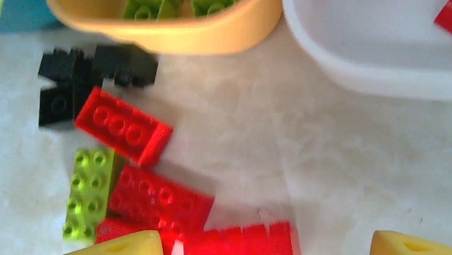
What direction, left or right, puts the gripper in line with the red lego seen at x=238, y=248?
left
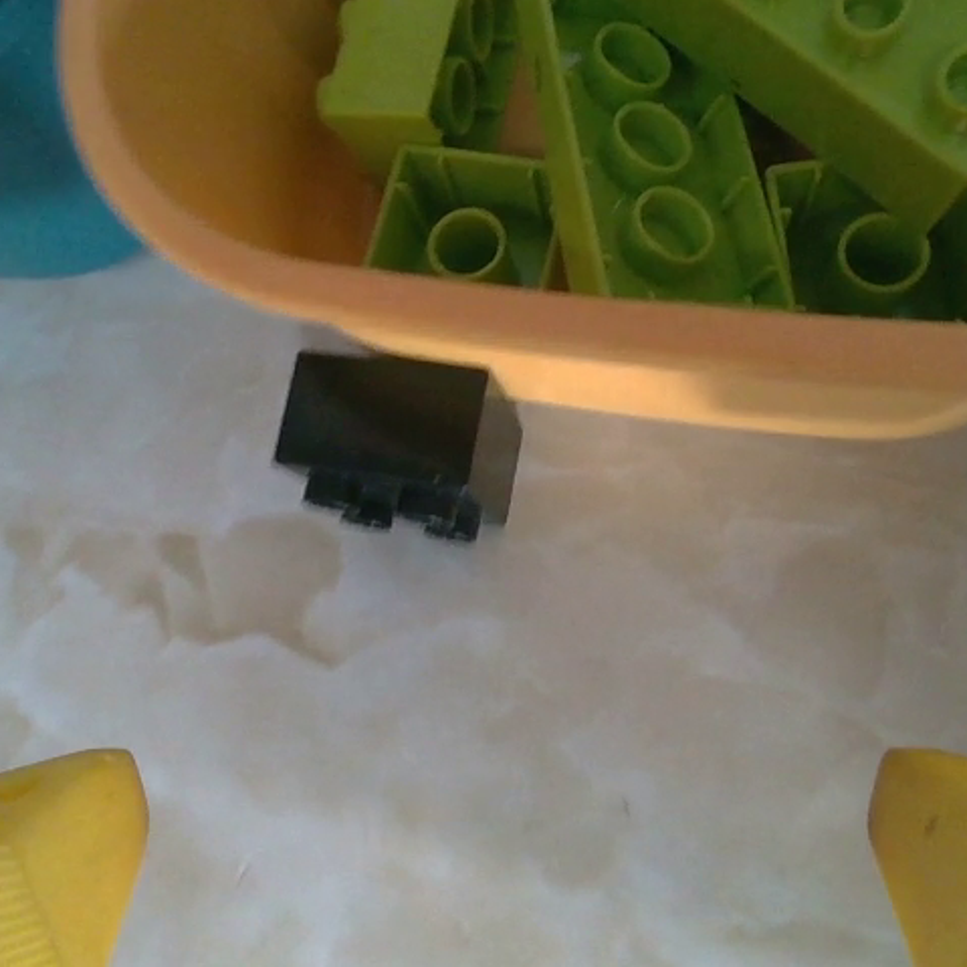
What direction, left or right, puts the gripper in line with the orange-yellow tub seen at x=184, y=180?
left
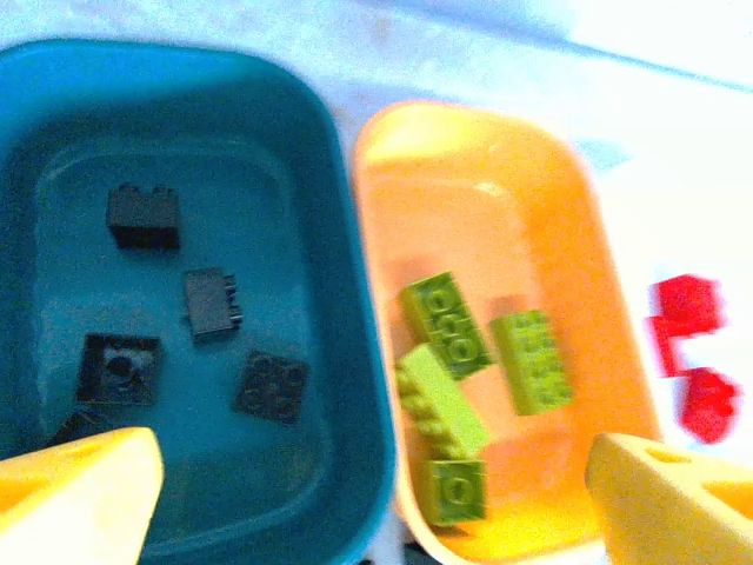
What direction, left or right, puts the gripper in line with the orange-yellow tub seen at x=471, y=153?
right
